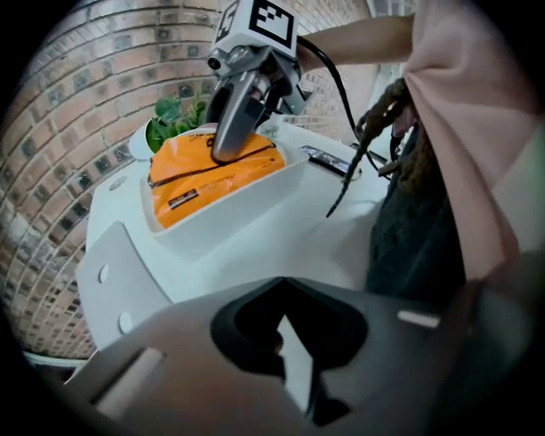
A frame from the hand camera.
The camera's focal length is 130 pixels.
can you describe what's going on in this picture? a person is holding a gripper device over an orange package sitting in a white bin on a white table. there's a brick-patterned wall and a green plant behind it. the dark jaws of another gripper show at the bottom of the view.
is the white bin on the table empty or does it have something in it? it has something in it
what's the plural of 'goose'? geese
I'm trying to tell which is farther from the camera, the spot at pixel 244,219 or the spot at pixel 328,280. the spot at pixel 244,219
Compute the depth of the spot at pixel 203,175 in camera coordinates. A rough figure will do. roughly 0.13m
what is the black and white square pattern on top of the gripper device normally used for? it's a marker that helps a camera track the device's position.
